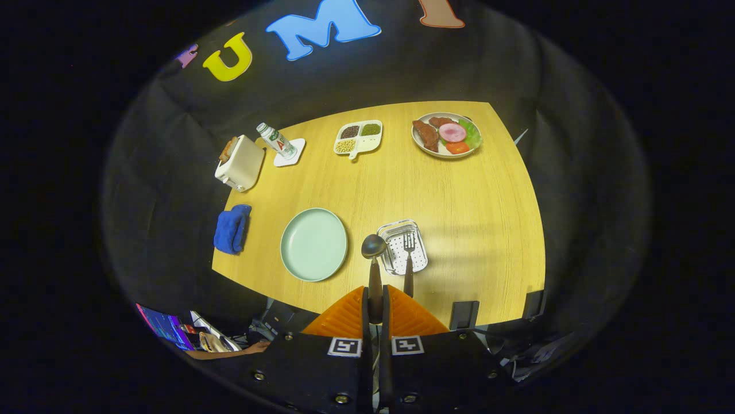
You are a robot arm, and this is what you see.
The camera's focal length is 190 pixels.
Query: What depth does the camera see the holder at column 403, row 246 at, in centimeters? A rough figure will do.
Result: 38 cm
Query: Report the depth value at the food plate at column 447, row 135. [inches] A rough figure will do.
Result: 18 in
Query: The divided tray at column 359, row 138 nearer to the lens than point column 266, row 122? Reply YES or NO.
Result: YES
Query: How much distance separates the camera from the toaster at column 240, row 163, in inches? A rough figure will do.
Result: 23 in
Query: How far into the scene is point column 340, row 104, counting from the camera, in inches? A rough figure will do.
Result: 25 in
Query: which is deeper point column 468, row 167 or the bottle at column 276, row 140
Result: the bottle at column 276, row 140
